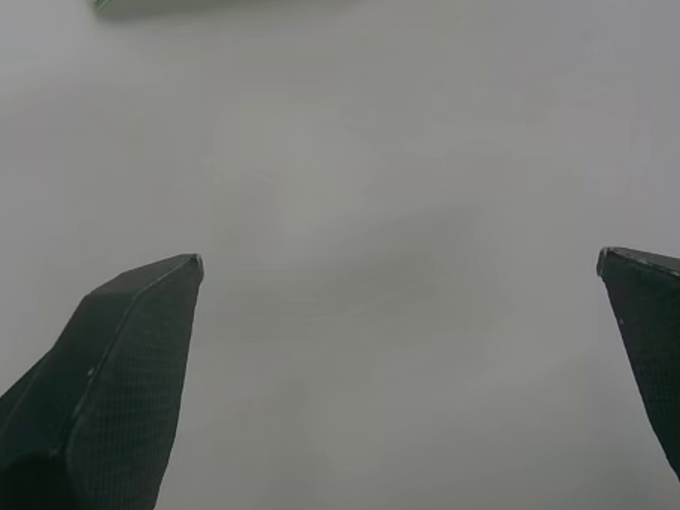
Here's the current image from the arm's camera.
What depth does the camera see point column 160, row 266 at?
~92 millimeters
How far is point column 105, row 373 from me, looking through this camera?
~64 millimeters
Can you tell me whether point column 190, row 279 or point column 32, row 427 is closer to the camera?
point column 32, row 427
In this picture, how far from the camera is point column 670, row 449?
~82 millimeters
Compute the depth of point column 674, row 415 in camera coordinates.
~81 millimeters
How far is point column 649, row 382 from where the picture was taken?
~87 millimeters
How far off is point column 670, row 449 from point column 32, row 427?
~80 millimeters
